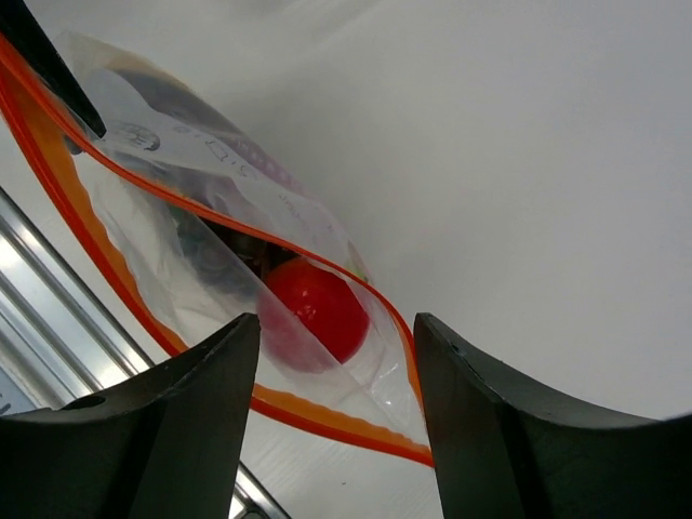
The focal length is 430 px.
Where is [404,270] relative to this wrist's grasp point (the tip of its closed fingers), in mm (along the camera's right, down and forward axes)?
(60, -13, 253)

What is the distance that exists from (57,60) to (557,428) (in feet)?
0.462

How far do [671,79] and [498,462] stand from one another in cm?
55.8

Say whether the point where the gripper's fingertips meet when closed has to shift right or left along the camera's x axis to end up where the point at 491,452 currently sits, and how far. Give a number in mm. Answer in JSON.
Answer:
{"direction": "right", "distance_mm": 30}

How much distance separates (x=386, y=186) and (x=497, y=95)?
15.3 cm

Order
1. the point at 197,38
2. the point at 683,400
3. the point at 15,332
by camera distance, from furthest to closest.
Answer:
the point at 683,400 → the point at 197,38 → the point at 15,332

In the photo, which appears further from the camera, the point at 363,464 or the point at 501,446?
the point at 363,464

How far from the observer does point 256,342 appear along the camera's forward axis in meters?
0.143

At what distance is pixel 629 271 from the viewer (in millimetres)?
432

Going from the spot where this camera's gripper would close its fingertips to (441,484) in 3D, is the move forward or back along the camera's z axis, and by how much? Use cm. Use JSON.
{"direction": "back", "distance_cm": 3.9}

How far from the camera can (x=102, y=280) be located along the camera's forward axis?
369 millimetres

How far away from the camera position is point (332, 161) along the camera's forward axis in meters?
0.402

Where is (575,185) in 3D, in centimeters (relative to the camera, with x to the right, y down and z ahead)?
(23.6, -8.0, 43.2)

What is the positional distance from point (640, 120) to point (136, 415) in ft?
1.795

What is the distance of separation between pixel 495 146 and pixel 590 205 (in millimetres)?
117

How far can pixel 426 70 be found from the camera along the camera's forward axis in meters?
0.421

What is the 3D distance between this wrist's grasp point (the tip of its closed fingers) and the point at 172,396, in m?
0.078

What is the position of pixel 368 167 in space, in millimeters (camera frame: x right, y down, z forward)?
(21, -92, 406)

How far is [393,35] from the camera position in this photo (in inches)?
16.52

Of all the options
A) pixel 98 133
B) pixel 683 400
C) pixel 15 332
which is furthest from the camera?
pixel 683 400

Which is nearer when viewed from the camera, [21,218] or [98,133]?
[98,133]

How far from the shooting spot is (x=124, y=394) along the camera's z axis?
0.077 m

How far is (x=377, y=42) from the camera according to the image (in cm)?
41.7

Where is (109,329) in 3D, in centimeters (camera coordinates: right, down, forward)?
(-20.5, 5.7, 36.4)

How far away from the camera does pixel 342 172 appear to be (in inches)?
15.84

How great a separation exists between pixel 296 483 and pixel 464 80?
418mm

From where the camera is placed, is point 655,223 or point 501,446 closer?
point 501,446
